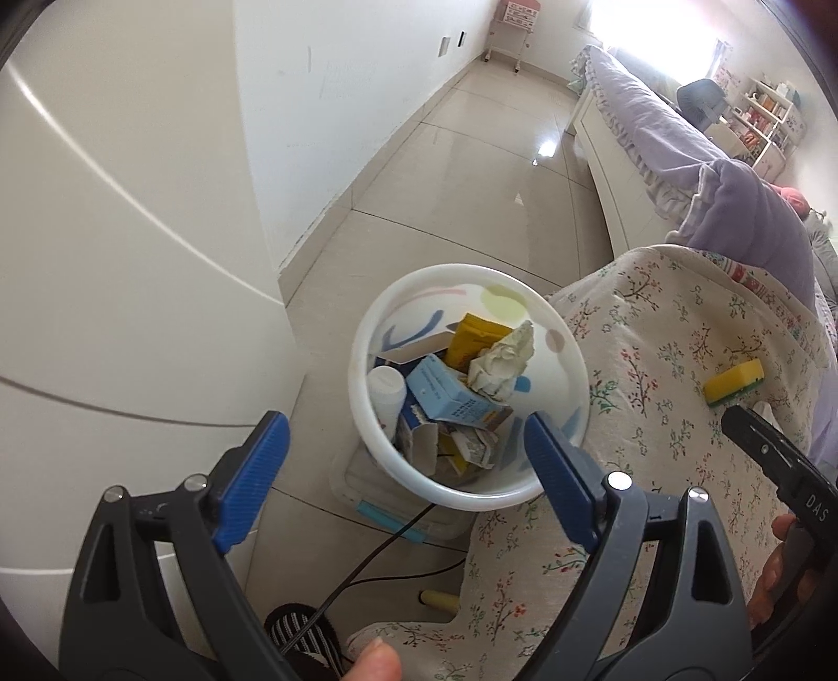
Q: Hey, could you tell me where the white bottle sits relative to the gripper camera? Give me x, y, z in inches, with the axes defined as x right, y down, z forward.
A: (-0.7, 1.9, 10.3)
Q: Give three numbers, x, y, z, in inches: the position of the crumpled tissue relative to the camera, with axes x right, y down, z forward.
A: (3.2, 1.1, 10.5)
